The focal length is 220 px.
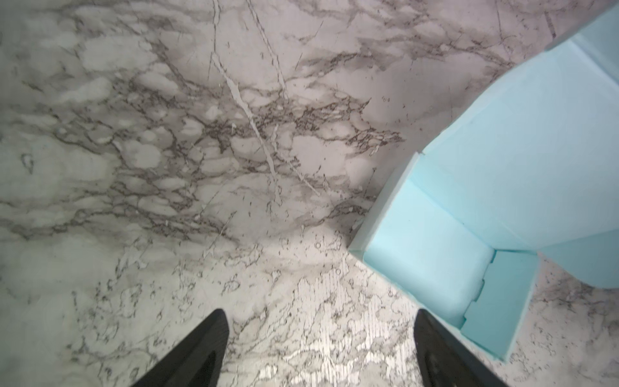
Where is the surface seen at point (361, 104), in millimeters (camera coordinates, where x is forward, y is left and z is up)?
(240, -48, 98)

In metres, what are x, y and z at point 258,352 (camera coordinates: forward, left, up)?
(0.186, 0.053, -0.124)

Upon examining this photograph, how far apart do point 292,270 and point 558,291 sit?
31.5 cm

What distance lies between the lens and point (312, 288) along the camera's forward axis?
0.203 metres

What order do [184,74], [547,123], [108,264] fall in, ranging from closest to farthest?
[547,123]
[108,264]
[184,74]

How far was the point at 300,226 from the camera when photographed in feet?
0.684

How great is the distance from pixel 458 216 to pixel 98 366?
341mm

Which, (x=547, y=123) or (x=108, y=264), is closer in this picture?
(x=547, y=123)

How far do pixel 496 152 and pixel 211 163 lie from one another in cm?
23.5

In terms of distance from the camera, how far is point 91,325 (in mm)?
167

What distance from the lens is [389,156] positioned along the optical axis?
0.780 ft

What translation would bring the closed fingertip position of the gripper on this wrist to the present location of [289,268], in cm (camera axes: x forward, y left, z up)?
(10.7, 2.6, -1.0)

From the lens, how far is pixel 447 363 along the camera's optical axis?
0.069m

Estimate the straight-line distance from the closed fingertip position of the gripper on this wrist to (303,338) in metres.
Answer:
0.122

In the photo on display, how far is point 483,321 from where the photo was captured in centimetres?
20.8

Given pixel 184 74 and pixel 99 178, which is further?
pixel 184 74

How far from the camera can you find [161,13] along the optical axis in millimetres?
212

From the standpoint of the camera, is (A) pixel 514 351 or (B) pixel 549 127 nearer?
(B) pixel 549 127

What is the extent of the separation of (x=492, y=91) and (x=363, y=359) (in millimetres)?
225

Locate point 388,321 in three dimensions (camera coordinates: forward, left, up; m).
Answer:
(0.212, -0.068, -0.111)

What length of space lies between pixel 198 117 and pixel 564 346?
0.460 m

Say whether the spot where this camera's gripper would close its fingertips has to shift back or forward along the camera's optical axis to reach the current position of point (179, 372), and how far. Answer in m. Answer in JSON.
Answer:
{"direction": "back", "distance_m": 0.031}

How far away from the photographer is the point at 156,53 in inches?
8.09

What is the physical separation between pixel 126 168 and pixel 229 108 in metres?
0.101

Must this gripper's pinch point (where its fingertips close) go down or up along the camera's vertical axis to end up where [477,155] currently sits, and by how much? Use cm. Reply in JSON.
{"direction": "up", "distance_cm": 8.3}

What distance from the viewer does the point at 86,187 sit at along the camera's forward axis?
0.179 metres

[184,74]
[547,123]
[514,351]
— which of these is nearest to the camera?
[547,123]
